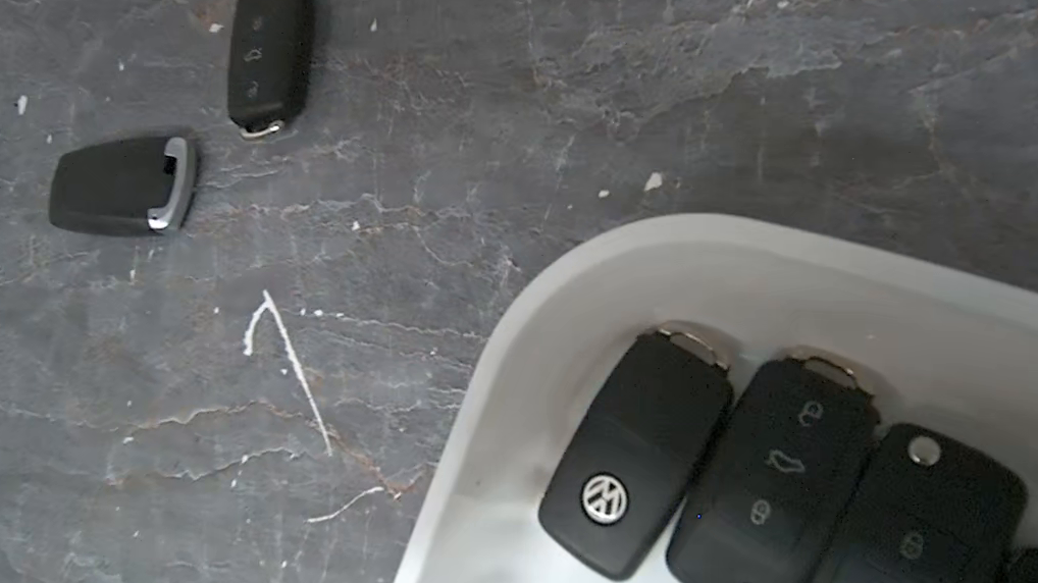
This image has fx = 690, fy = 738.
(1) From this photo, how wide is the black car key at <639, 443>?
Solution: About 3.2 centimetres
(2) What's the z-distance of the black car key at <639, 443> from the camera?
Solution: About 19.0 centimetres
(3) Estimate the physical length of the black car key at <639, 443> from the picture.
Solution: About 6.7 centimetres
